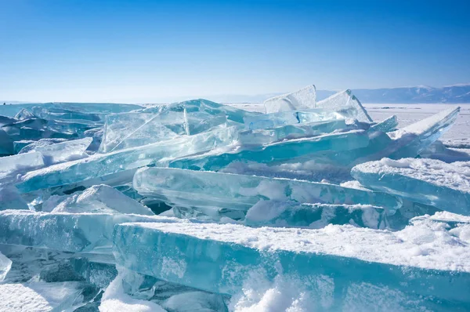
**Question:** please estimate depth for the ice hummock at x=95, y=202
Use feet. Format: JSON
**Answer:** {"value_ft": 11.0}

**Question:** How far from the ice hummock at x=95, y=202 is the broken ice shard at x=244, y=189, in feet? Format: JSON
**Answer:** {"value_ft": 3.6}

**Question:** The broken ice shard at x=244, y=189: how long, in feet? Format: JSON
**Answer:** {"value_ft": 6.4}

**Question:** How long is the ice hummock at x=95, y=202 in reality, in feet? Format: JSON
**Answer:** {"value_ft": 2.6}

